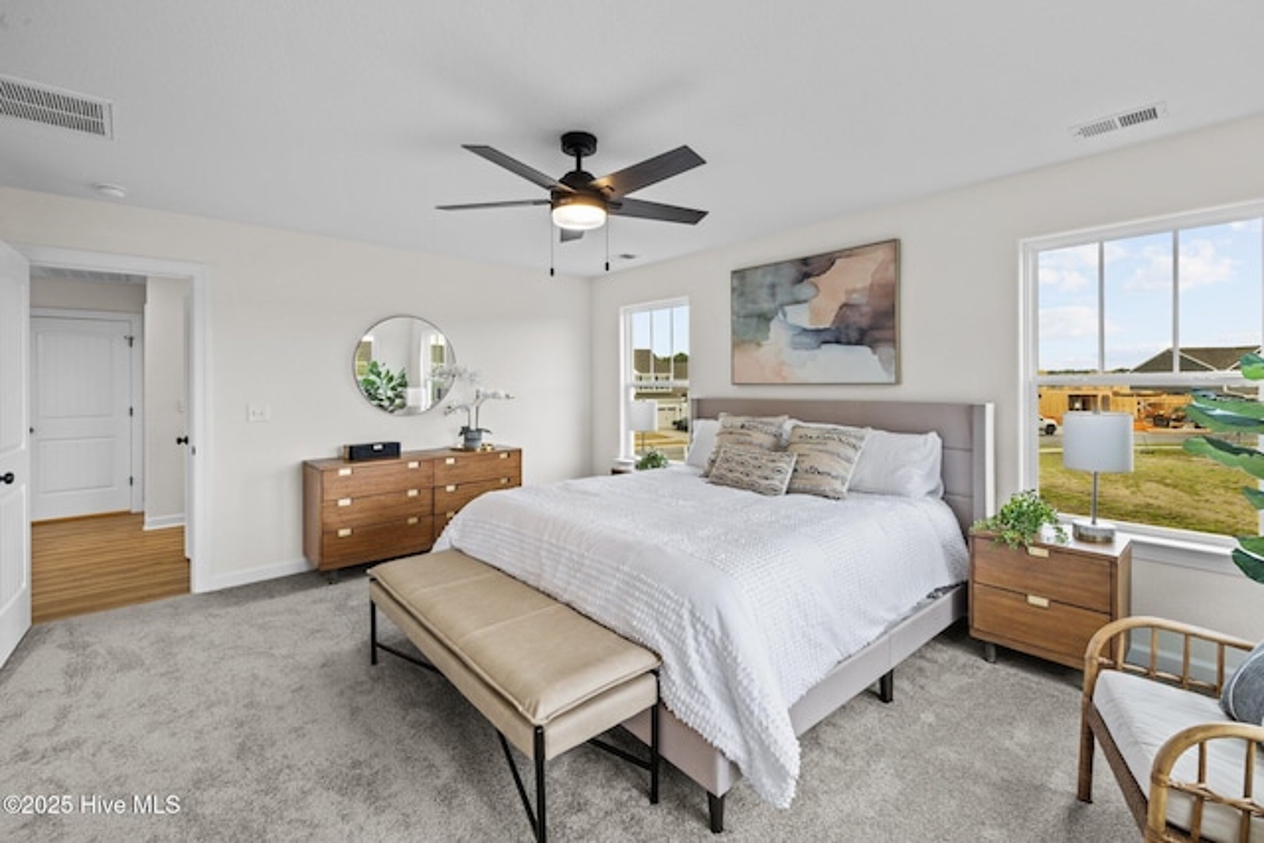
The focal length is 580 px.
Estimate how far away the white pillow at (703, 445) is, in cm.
433.6
